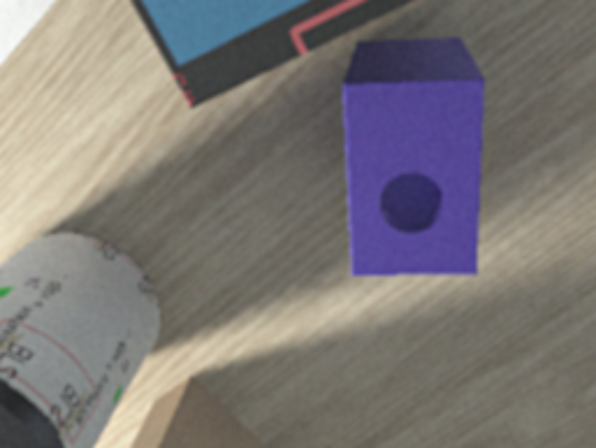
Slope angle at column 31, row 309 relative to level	90 deg
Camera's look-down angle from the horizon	66 deg
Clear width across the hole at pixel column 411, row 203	0.02 metres
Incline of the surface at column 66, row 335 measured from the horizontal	90 deg
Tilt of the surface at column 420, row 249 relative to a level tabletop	0 deg
